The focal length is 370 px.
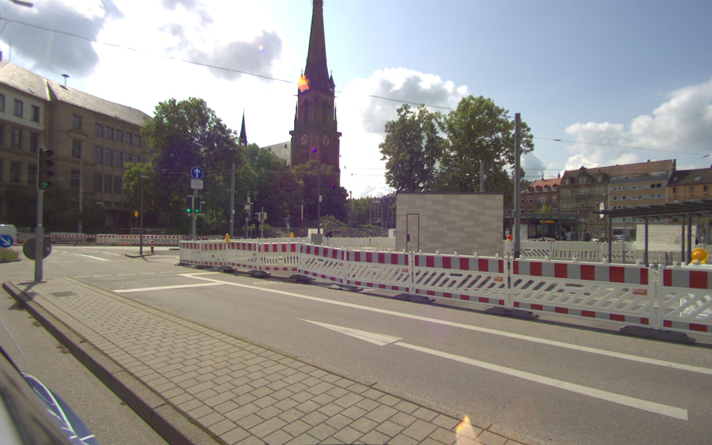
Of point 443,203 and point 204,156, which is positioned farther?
point 204,156

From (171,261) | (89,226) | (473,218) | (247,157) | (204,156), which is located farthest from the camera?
(247,157)

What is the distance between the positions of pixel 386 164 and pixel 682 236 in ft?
126

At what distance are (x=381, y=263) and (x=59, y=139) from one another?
6348 centimetres

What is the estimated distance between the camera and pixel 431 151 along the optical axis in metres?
56.4

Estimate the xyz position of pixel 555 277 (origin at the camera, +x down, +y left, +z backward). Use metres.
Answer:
(0.99, -3.70, -6.67)

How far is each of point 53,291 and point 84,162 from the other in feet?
199

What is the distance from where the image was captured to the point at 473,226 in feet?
41.9

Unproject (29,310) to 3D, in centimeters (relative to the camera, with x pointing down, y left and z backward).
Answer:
(147, 546, -629)

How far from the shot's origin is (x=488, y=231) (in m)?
12.7

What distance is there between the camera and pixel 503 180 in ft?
172

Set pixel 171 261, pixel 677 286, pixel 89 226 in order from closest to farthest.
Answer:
pixel 677 286, pixel 171 261, pixel 89 226

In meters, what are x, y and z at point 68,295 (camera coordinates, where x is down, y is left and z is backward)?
(1.45, 5.69, -7.45)

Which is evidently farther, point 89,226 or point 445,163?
point 445,163

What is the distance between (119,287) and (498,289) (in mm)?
10603

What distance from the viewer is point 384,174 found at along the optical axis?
54.1 metres

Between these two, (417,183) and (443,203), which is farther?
(417,183)

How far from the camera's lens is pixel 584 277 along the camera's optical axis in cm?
620

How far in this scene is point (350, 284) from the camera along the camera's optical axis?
1165cm

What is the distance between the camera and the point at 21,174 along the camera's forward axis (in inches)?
1985

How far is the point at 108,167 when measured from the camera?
6167 centimetres

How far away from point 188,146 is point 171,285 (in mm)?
45498

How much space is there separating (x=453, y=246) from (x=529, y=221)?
61.1ft
